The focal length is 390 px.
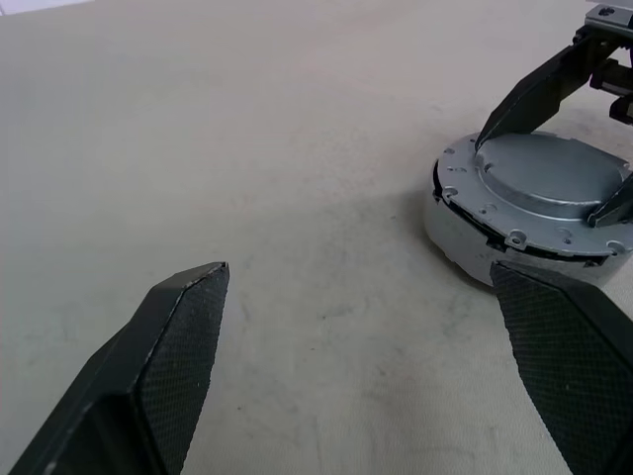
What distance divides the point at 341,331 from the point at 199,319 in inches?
3.18

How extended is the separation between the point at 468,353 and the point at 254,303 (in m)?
0.09

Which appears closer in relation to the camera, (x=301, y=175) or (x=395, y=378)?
(x=395, y=378)

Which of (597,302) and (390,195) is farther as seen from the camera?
(390,195)

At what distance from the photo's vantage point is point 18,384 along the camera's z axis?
0.14 metres

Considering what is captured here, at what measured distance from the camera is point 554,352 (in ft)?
0.25

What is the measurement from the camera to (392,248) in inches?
7.22

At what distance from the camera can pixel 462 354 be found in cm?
14.2

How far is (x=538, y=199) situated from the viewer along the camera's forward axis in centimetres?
15.4

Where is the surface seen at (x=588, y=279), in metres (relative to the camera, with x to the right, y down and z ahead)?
(0.103, 0.016, 0.150)

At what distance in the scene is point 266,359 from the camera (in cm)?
14.2

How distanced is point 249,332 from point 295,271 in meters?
0.03

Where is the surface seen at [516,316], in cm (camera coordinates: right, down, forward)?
(4.5, 1.8, 9.0)

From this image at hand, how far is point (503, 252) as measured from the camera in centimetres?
15.1

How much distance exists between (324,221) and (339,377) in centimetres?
8.2

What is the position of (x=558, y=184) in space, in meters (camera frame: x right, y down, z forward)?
(0.097, -0.022, 0.160)

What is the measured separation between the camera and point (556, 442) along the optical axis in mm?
74

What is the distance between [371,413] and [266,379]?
0.04 meters

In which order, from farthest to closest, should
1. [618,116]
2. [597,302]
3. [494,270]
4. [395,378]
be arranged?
[618,116]
[395,378]
[494,270]
[597,302]

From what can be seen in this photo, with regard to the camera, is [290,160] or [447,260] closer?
[447,260]

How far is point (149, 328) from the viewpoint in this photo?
0.07m

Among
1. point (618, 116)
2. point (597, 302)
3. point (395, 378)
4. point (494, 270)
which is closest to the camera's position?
point (597, 302)

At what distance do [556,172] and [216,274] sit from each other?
15.0 centimetres
